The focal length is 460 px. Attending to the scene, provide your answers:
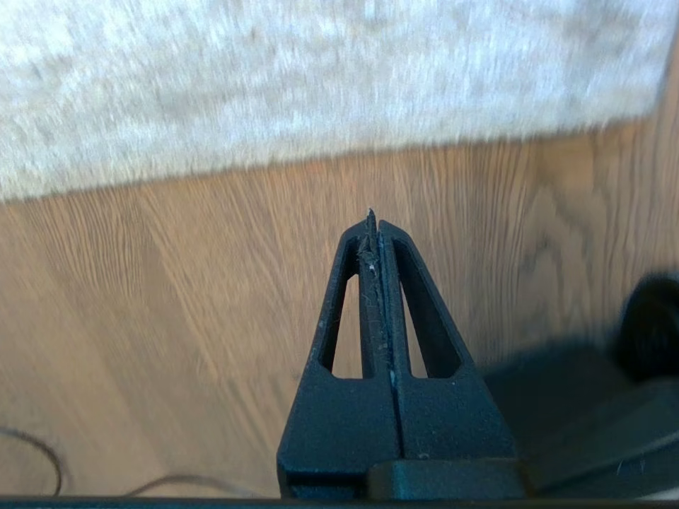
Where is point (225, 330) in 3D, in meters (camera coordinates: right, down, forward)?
(-0.140, 0.094, 0.559)

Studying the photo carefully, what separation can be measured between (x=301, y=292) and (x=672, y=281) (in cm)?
38.1

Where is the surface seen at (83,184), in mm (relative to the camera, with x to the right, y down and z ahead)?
(-254, -69, 448)

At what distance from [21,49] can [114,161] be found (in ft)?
0.370

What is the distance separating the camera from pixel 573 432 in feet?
1.177

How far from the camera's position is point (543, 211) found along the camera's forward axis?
469 millimetres

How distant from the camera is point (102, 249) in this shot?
501 millimetres

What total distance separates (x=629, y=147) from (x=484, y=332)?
0.823 ft

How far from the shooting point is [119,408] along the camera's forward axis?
636mm

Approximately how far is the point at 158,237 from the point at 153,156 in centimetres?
9.8

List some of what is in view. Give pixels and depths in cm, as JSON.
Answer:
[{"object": "floor", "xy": [129, 282], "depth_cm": 52.4}]

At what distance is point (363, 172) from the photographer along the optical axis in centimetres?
44.6

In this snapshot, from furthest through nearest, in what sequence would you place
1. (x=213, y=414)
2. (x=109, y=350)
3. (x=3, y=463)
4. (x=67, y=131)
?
1. (x=3, y=463)
2. (x=213, y=414)
3. (x=109, y=350)
4. (x=67, y=131)

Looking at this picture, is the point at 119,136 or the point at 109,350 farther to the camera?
the point at 109,350

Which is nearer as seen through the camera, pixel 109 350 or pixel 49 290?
pixel 49 290

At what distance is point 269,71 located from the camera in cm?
38.9

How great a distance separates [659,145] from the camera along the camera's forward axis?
43.1 centimetres

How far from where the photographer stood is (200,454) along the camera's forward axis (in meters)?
0.683
